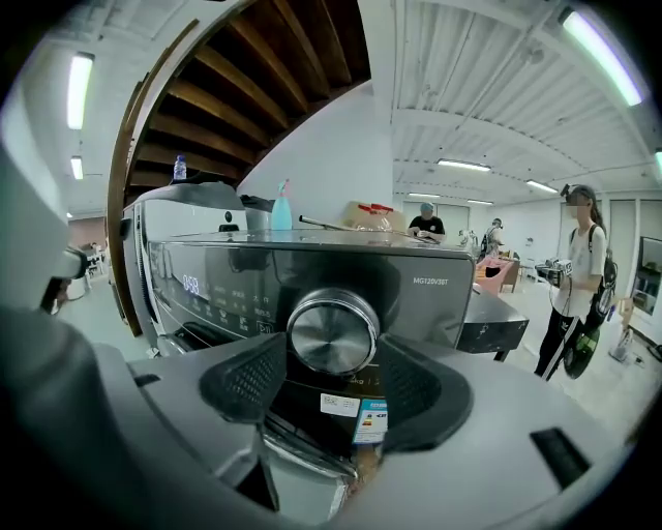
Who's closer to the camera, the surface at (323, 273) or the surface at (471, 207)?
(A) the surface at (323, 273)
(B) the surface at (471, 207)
(A) the surface at (323, 273)
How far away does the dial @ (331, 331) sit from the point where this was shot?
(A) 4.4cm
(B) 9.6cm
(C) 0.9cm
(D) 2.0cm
(B) 9.6cm
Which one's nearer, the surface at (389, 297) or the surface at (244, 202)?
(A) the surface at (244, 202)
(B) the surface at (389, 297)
(B) the surface at (389, 297)
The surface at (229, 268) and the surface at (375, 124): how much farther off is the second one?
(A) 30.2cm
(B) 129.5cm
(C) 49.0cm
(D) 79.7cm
(B) 129.5cm
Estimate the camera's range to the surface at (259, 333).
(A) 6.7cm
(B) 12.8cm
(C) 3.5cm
(B) 12.8cm
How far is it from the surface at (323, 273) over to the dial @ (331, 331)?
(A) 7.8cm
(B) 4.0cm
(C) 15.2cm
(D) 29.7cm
(B) 4.0cm
